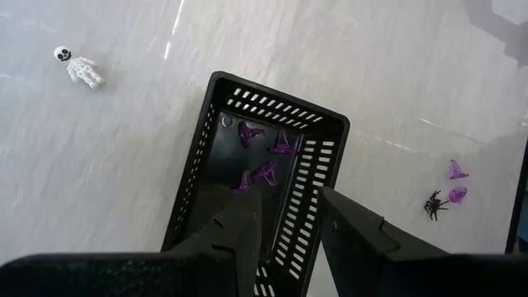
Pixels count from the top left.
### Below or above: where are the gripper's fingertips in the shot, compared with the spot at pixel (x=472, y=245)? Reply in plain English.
In the shot, the gripper's fingertips are above the spot at pixel (x=472, y=245).

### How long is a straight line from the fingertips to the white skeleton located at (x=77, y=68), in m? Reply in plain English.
0.188 m from the fingertips.

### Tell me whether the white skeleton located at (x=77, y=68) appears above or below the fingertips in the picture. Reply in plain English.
In the picture, the white skeleton located at (x=77, y=68) is above the fingertips.

